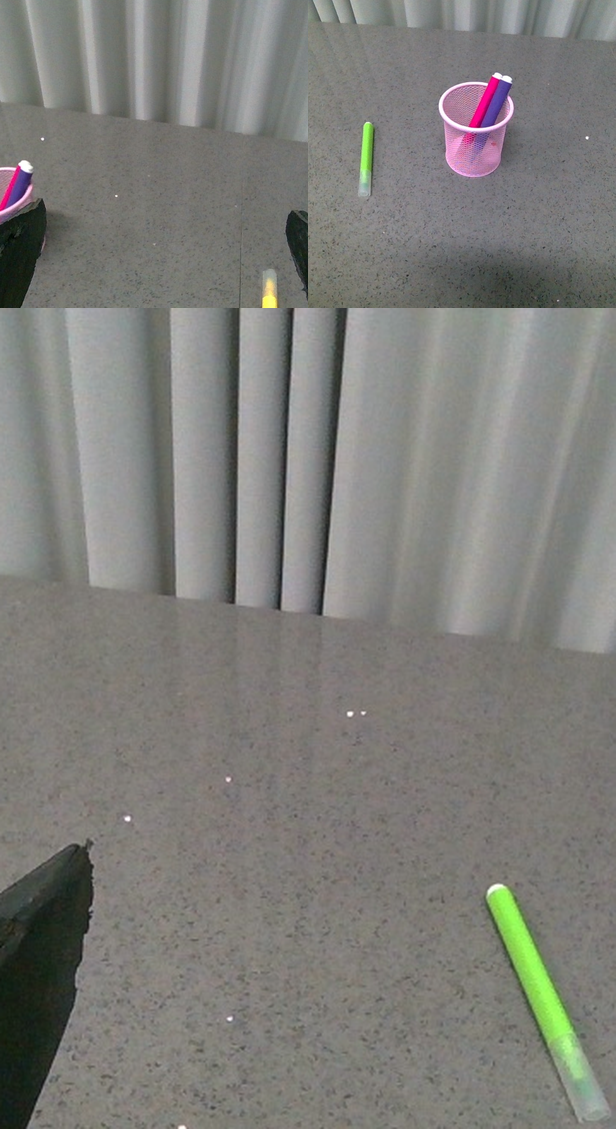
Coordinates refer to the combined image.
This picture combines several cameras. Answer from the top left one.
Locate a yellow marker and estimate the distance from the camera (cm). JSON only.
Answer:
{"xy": [269, 298], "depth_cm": 32.5}

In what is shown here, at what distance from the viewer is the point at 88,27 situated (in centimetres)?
63.1

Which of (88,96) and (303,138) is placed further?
(88,96)

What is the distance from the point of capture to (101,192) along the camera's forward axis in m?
0.483

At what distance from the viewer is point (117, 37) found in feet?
2.152

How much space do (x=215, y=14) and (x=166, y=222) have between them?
1.314ft

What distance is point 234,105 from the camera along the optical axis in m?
0.666

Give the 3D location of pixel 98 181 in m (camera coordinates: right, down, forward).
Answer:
(-0.095, 0.046, 0.506)

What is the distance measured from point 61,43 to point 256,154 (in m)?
0.497

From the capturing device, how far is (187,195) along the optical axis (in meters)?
0.480

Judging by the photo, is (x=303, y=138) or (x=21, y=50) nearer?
(x=303, y=138)

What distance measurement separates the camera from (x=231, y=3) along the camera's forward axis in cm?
56.5

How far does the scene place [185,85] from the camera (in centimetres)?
65.2

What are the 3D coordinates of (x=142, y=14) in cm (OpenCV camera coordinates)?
(-2.2, -27.7, 58.8)

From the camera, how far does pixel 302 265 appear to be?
3.68 inches

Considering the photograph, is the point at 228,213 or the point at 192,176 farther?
the point at 192,176

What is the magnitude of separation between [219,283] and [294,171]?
28.8 centimetres

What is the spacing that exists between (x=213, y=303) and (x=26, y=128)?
53.4cm
